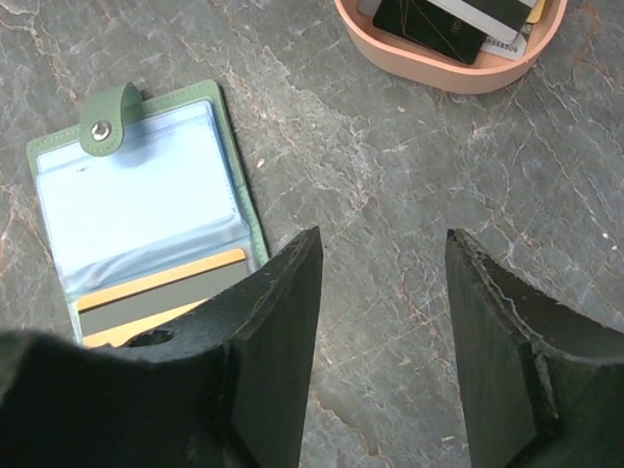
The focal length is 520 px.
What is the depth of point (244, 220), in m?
0.251
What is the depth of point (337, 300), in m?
0.249
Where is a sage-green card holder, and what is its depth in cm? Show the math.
Position in the image: (148, 209)
Edge pixels: (45, 228), (241, 170)
Apparent size = sqrt((241 - 45)**2 + (228 - 170)**2) = 204 px
Real size ~ 10.0 cm
Distance from the camera = focal length * real size / apparent size = 520 * 10.0 / 204 = 25.5 cm
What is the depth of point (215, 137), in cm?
25.5
